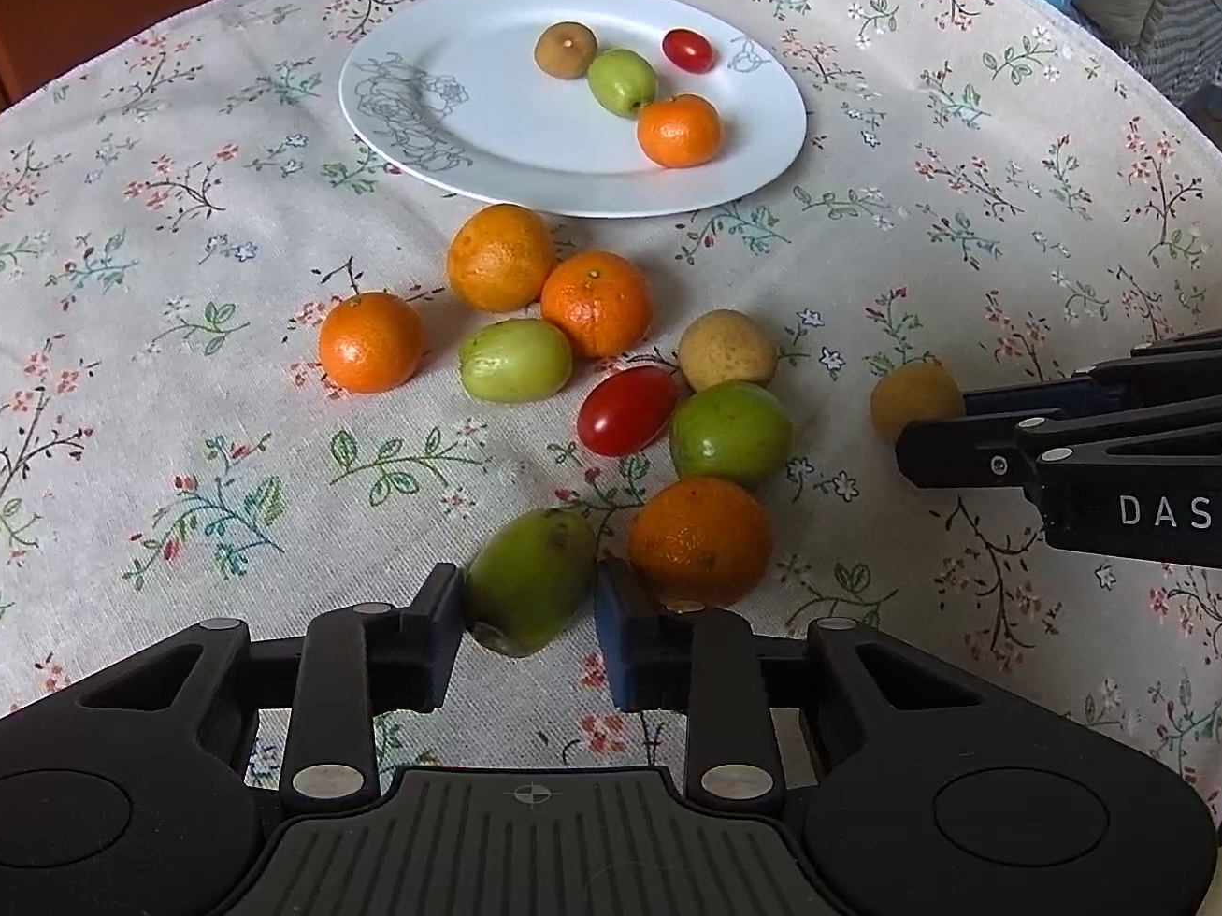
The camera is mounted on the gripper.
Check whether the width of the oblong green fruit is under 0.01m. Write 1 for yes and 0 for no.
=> 0
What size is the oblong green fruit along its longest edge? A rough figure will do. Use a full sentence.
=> The longest visible dimension of the oblong green fruit is 0.04m.
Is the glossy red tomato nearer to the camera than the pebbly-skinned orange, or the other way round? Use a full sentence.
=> Out of the pebbly-skinned orange and the glossy red tomato, closest to the camera is the pebbly-skinned orange.
